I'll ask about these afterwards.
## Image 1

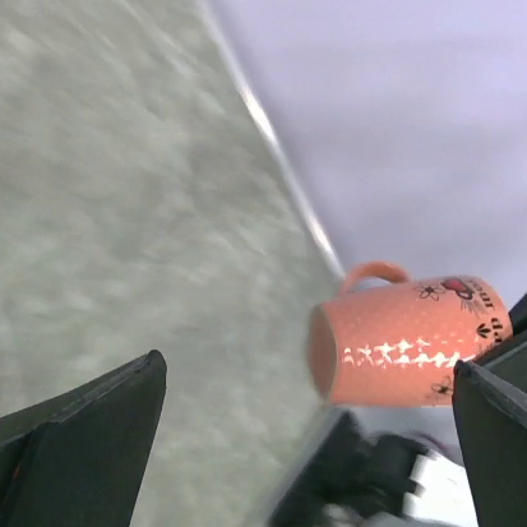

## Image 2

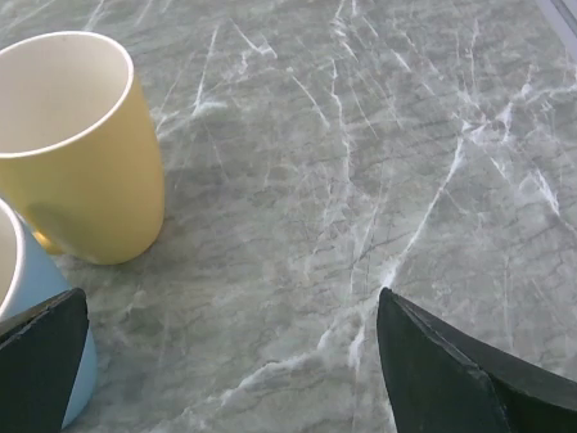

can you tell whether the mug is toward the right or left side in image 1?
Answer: Right
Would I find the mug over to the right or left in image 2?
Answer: Left
